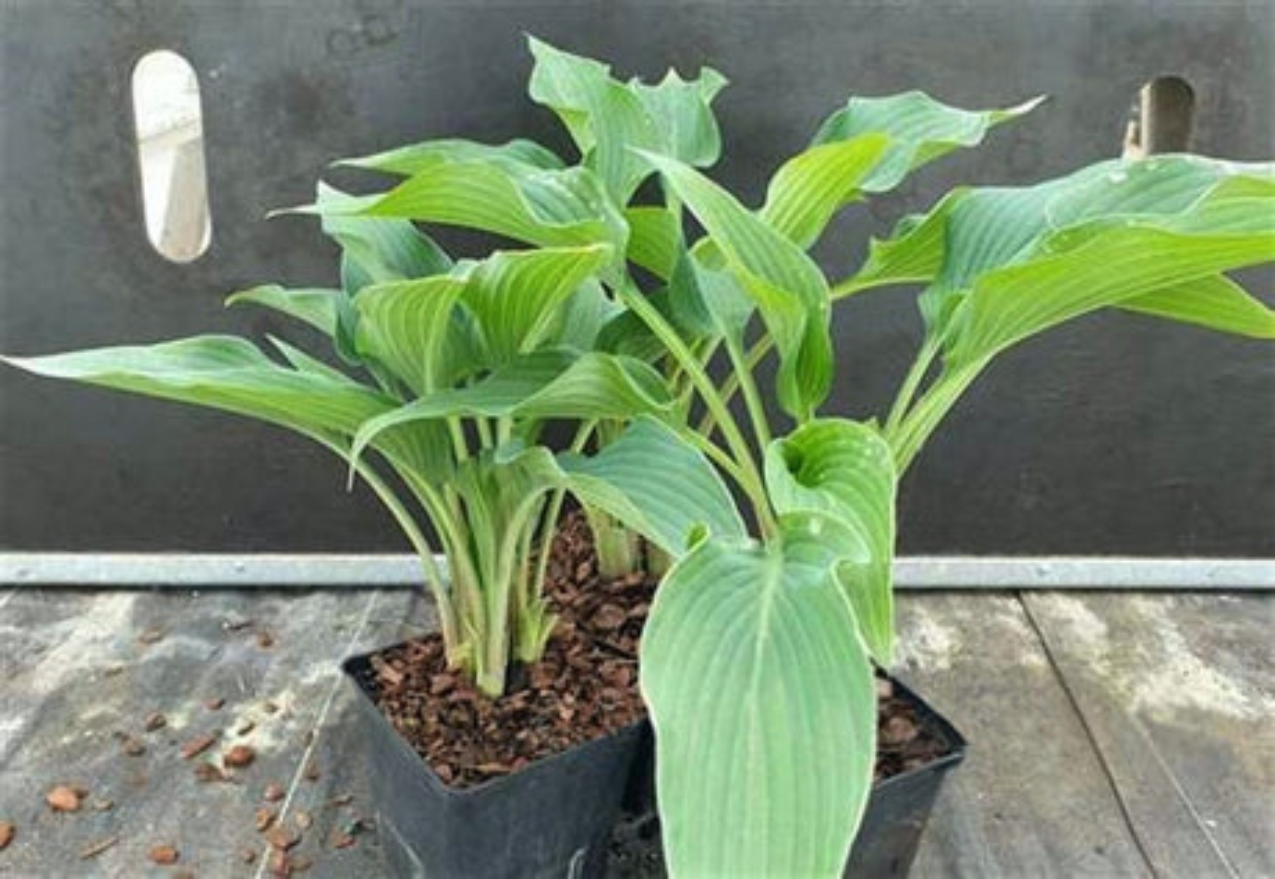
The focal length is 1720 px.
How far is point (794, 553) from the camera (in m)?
0.554
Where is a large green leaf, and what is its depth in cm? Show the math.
Pixel: (497, 203)
Edge pixels: (295, 209), (622, 217)
Apparent span = sqrt((622 - 295)**2 + (217 - 209)**2) = 327 px
Physical span ~ 11.0 cm
Distance = focal length * physical span / apparent span = 1720 * 11.0 / 327 = 57.9 cm
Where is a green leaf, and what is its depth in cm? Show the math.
Pixel: (758, 708)
Edge pixels: (752, 544), (763, 874)
Apparent span = sqrt((763 - 752)**2 + (874 - 544)**2) = 330 px
Physical span ~ 9.8 cm
Distance = focal length * physical span / apparent span = 1720 * 9.8 / 330 = 51.1 cm
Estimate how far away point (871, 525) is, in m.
0.539
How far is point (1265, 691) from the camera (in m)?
0.848
